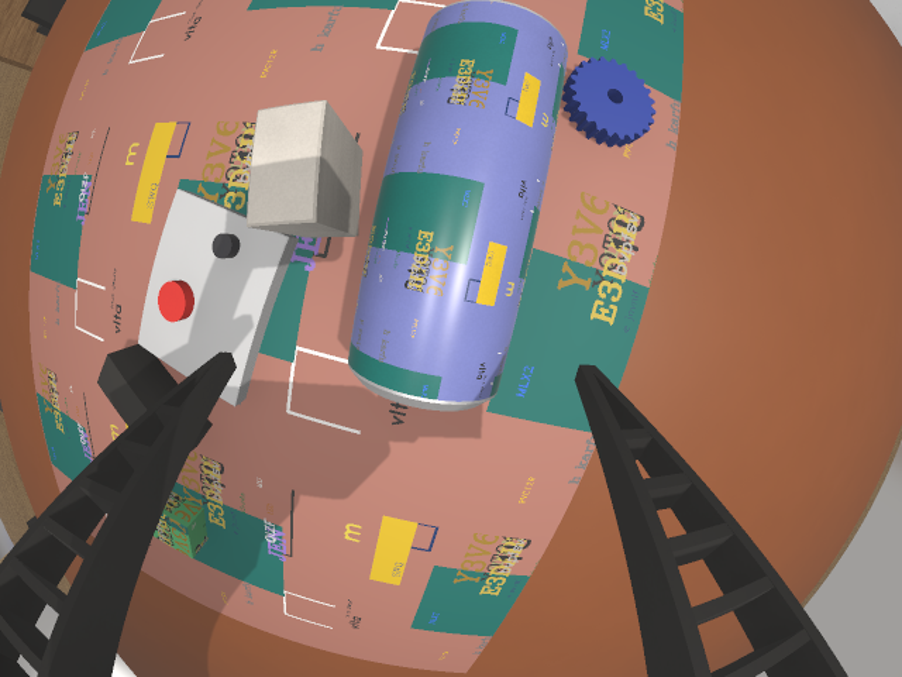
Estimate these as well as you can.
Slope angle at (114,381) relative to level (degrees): 1 degree
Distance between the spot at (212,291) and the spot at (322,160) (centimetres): 8.6 cm
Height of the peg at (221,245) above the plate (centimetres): 0.7 cm
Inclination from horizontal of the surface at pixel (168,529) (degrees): 0 degrees
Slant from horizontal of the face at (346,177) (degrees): 90 degrees
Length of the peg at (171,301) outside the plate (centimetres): 0.7 cm
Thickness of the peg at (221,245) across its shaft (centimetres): 1.0 cm
